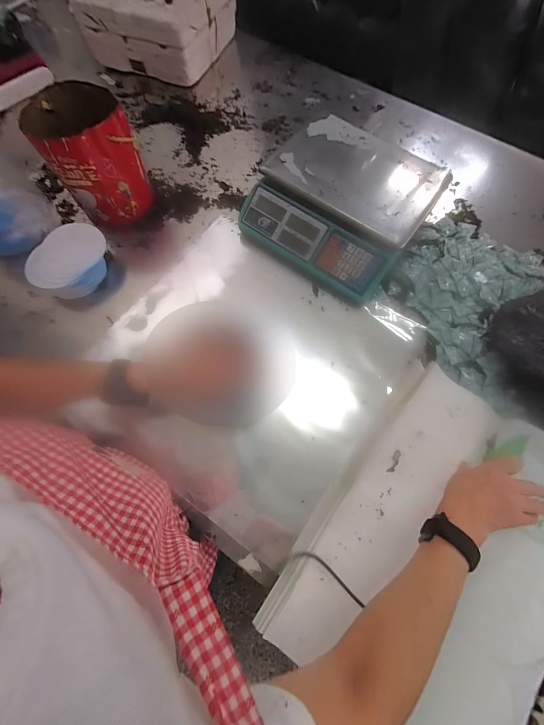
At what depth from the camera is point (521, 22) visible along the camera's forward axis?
0.883m

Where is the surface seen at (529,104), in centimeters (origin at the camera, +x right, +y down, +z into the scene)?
(98.8, -98.9, 105.1)

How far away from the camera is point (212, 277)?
1.914ft

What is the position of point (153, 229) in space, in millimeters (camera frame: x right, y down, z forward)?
(-268, -302, 621)

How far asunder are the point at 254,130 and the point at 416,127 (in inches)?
16.71

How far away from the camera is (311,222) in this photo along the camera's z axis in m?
0.541

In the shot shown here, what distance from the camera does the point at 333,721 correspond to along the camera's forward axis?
20.7 centimetres

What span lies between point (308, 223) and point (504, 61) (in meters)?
1.212

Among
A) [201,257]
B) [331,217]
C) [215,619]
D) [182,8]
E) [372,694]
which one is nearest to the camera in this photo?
[215,619]

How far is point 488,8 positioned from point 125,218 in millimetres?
1331

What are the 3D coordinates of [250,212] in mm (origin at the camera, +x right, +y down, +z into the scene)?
(-44, -315, 578)

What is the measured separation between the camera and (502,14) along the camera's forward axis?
0.870 meters

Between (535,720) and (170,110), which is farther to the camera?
(170,110)

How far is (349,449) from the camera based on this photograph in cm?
46.7

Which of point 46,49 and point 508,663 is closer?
point 508,663

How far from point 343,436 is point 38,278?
0.632m

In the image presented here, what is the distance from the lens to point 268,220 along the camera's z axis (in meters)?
0.567

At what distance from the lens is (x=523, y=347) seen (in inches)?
18.30

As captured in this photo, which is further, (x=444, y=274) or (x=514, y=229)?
(x=514, y=229)

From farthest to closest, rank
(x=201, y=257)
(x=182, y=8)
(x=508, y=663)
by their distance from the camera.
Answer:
1. (x=182, y=8)
2. (x=201, y=257)
3. (x=508, y=663)

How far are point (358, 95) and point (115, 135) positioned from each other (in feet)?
2.266

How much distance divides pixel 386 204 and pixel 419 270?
0.489 feet

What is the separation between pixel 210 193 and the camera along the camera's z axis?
0.657 m
